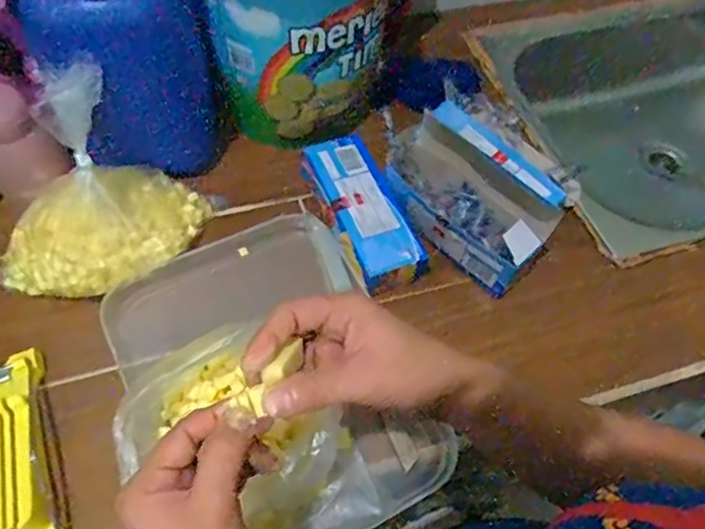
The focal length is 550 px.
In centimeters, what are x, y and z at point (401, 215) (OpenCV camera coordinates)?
(5.2, -5.2, 58.2)

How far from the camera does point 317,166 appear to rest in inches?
23.72

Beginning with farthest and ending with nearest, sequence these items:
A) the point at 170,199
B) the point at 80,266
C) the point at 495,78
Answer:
the point at 495,78 > the point at 170,199 > the point at 80,266

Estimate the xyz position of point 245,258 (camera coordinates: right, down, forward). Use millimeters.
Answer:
(-115, -6, 592)

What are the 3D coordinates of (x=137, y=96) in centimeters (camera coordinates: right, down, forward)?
(-22.5, -17.6, 58.0)

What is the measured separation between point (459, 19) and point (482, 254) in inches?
16.57

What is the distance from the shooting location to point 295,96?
0.600 meters

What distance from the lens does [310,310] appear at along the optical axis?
31.6 centimetres

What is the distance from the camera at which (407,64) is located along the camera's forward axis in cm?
63.7

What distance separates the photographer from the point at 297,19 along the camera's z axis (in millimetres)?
518

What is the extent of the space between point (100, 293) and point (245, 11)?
0.302m

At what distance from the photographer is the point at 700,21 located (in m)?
1.011

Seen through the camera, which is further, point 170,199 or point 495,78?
point 495,78

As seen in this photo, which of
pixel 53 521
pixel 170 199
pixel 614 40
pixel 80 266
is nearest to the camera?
pixel 53 521

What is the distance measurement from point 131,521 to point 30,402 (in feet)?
0.861

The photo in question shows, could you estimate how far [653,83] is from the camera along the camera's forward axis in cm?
103.6

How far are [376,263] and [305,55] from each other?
0.220 m

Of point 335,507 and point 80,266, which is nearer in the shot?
point 335,507

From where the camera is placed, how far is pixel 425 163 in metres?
0.601

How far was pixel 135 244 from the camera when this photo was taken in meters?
0.530

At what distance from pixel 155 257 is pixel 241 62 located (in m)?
0.221

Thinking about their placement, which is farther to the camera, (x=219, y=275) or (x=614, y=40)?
(x=614, y=40)

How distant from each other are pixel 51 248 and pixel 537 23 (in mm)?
890
